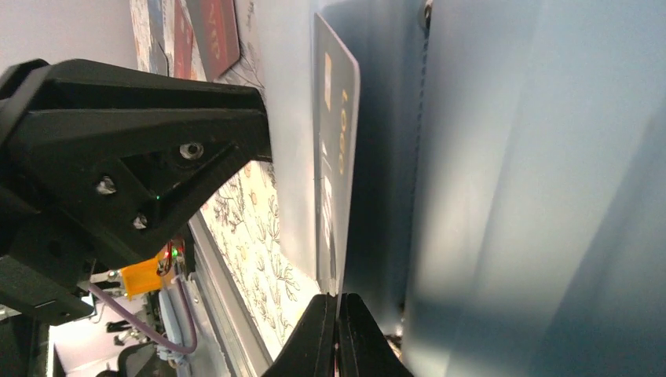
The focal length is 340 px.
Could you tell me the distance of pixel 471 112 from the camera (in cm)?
6.9

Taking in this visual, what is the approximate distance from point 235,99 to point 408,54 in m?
0.09

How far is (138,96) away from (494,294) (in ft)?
0.46

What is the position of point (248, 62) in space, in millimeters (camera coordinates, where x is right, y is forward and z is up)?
(-42, 166, 64)

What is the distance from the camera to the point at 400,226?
0.10 meters

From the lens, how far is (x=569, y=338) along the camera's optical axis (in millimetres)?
60

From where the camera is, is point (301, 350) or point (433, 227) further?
point (433, 227)

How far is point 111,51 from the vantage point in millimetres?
569

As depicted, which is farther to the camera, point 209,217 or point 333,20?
point 209,217

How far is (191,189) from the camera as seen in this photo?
14.3cm

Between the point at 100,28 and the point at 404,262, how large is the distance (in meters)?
0.67

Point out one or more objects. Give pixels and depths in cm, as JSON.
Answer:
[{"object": "sleeve", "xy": [487, 196], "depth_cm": 6.9}]

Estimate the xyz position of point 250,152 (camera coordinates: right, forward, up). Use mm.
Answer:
(-35, 142, 16)

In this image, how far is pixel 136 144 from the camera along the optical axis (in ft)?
0.39

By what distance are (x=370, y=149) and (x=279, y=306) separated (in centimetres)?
12.4

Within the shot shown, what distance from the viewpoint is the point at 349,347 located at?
2.54 inches

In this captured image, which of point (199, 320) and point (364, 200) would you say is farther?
point (199, 320)

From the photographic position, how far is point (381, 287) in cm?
10.6
